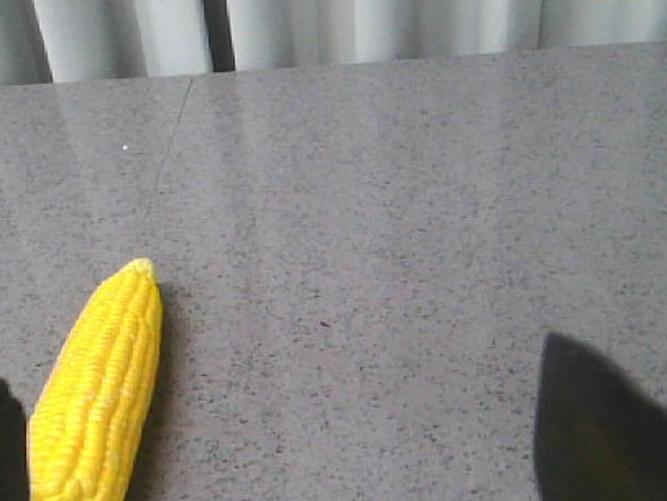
- the depth at the surface at <260, 181>? I need it in millimetres. Format: JSON
- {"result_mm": 574}
- Would you say the surface at <470, 71> lies more than 1000 millimetres from where the camera is? Format: JSON
- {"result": false}
- Compare the depth of the surface at <160, 168> and the surface at <189, 330>; which is closer to the camera? Format: JSON
- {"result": "surface at <189, 330>"}
- What is the true 3D distance from the surface at <140, 101> to the surface at <260, 181>? I need it in millimetres. Format: JSON
- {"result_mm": 190}
- Check: the surface at <275, 89> nearer than 300 millimetres to camera? Format: JSON
- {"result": false}
- How far into the scene is the surface at <595, 96>, counting from the camera? I need it in millimetres. Format: JSON
- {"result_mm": 653}
